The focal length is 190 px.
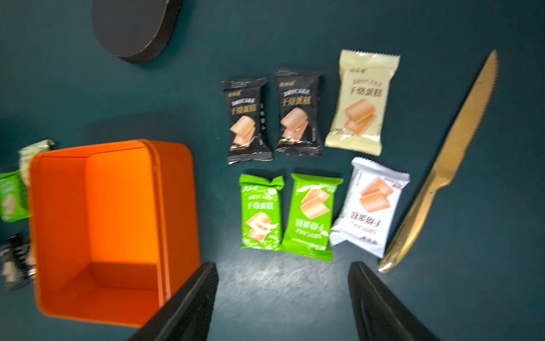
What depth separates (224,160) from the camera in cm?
24.1

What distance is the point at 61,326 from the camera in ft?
1.027

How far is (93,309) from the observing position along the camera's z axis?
23.3cm

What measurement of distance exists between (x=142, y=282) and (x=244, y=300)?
152mm

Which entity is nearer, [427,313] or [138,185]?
[427,313]

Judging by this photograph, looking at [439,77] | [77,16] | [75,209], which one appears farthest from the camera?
[77,16]

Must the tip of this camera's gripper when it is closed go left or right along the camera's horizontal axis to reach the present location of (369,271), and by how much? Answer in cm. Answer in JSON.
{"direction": "right", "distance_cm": 3.6}

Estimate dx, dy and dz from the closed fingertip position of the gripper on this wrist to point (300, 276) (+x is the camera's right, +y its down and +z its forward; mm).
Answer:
(24, 68, 129)

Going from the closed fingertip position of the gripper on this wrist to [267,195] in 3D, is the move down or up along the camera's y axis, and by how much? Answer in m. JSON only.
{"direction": "up", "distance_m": 0.023}

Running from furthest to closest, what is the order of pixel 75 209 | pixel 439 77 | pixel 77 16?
pixel 77 16
pixel 75 209
pixel 439 77

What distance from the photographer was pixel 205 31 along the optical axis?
0.245 m

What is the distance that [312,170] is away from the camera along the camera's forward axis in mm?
218

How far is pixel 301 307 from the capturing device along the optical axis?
22.4cm

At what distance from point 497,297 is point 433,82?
201 millimetres

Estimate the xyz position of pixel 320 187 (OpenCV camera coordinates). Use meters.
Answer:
(0.048, 0.019, 0.200)

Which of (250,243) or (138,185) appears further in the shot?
(138,185)

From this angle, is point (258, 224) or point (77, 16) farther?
point (77, 16)

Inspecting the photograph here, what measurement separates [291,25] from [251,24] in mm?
49

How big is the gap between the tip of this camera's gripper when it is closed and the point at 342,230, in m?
0.123

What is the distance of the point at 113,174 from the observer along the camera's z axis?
0.276m

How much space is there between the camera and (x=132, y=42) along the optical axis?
0.808ft

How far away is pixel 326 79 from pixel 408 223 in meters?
0.164

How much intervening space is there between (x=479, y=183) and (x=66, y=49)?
56.7cm

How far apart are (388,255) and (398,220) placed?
0.117 feet

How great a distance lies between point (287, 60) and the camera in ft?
0.726

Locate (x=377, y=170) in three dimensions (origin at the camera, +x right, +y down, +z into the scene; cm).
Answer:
(10.4, 0.2, 19.4)

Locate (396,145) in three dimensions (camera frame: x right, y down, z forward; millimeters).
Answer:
(125, -22, 198)
